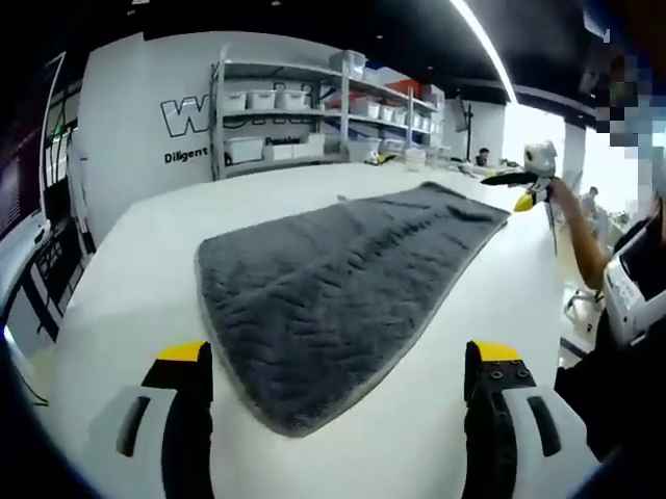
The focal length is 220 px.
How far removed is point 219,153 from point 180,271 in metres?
1.943

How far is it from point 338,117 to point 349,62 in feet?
3.074

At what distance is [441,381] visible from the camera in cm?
13.1

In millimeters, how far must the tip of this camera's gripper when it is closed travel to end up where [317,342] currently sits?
48

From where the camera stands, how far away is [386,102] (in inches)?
133.46

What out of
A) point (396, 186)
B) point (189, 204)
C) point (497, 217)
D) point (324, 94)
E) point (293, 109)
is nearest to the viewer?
point (497, 217)

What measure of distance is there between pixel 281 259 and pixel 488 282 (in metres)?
0.275

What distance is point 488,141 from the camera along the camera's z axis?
13.684 ft

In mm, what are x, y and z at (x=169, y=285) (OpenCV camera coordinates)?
(-214, 46, 219)

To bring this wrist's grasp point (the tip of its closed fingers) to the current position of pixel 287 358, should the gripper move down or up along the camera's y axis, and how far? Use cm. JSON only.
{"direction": "down", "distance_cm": 3.1}

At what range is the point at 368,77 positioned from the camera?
7.920 ft

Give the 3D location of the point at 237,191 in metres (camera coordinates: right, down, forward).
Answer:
(-0.327, -0.190, 0.659)

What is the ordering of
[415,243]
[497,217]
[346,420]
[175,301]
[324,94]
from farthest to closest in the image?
[324,94] > [497,217] > [415,243] > [175,301] > [346,420]

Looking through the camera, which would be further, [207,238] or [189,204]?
[189,204]

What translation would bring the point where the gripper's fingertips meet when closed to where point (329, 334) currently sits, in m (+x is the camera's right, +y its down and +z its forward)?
(-0.004, 0.019, 0.048)

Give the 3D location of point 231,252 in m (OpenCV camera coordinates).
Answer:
(-0.149, 0.004, 0.287)

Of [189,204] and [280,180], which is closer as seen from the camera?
[189,204]

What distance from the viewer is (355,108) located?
279.8 centimetres

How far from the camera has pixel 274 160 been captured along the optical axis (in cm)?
216.4

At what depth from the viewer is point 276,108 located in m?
2.043

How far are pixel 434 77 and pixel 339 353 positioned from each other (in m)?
5.743

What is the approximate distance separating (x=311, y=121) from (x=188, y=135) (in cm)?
172.0

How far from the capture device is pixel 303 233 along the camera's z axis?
34.7 centimetres

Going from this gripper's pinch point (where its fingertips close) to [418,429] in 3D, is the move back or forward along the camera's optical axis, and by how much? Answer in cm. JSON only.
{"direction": "back", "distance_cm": 2.6}

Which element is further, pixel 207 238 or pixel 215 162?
pixel 215 162

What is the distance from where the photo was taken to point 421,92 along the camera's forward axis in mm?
3900

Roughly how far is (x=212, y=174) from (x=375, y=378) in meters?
2.737
